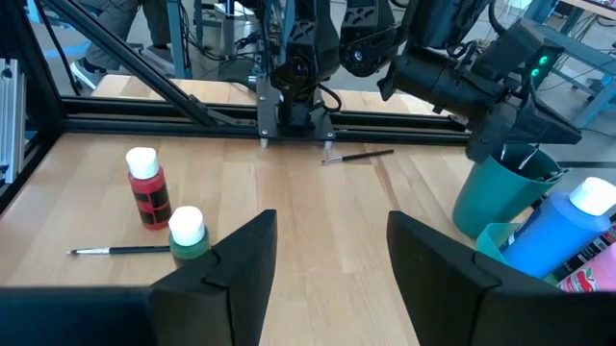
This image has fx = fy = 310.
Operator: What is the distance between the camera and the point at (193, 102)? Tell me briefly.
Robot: Estimated at 46.3 cm.
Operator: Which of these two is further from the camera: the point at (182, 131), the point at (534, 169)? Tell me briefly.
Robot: The farther one is the point at (182, 131).
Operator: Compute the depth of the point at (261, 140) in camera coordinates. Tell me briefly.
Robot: Depth: 50.0 cm.
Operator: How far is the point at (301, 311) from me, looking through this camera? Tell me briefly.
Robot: About 31.4 cm.
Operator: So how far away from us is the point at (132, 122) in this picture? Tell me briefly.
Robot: Maybe 47.1 cm.
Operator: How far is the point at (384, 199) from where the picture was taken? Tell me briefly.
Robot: Its depth is about 45.4 cm.
